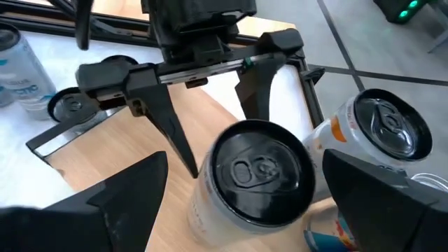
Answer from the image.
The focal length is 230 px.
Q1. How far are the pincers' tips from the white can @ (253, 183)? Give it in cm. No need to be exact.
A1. About 1 centimetre

